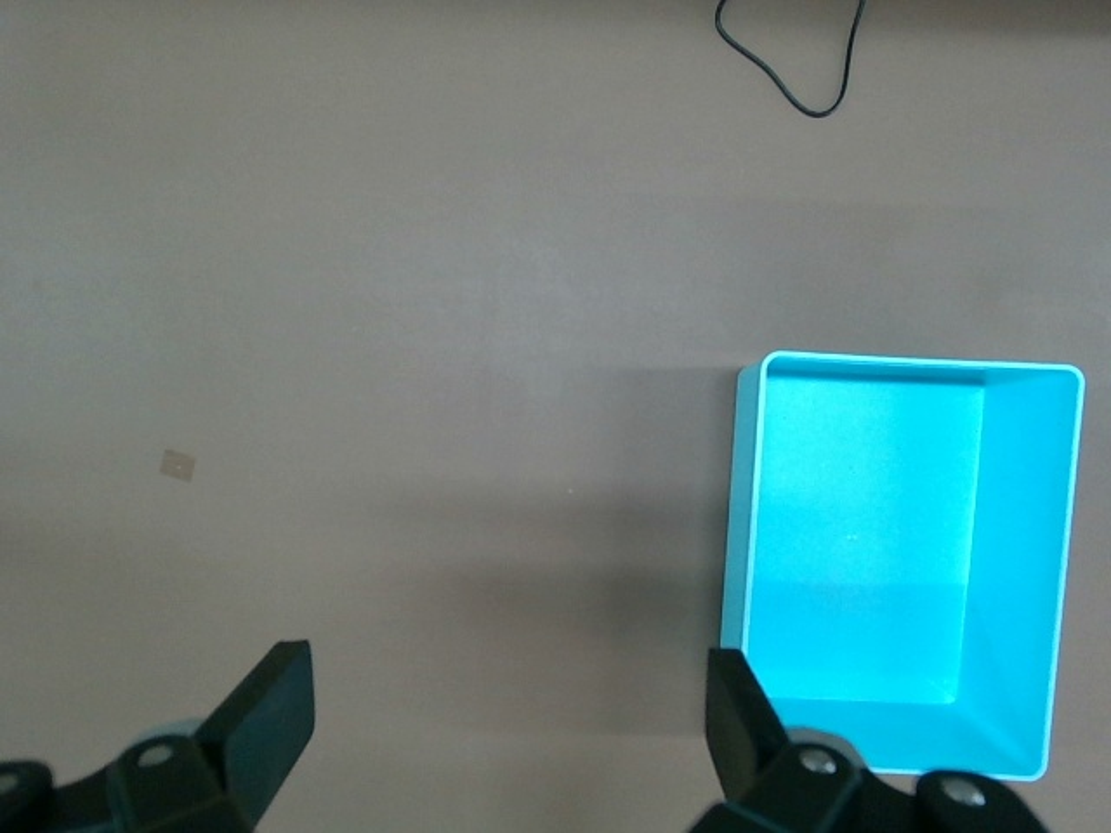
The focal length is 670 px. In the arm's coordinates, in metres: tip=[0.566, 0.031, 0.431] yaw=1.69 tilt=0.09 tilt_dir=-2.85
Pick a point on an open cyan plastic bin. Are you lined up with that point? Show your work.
Open cyan plastic bin: pixel (738, 523)
Going straight down, the gripper lands at: (551, 472)
Offset right in the image: about 0.154 m
Offset up in the image: about -0.040 m
Image right, in the arm's axes = (cos(yaw), sin(yaw)) = (cos(1.69), sin(1.69)) = (-0.119, 0.993)
Image up, in the arm's axes = (-sin(yaw), cos(yaw)) = (-0.993, -0.119)
Move = offset right * image right + offset up * image up = 0.154 * (-0.119, 0.993) + (-0.040) * (-0.993, -0.119) = (0.021, 0.158) m
New position = tip + move = (0.566, 0.031) + (0.021, 0.158) = (0.587, 0.189) m
Length of the move = sqrt(0.021^2 + 0.158^2) = 0.159 m
Lined up (within 0.02 m)? 0.159 >= 0.02, so no
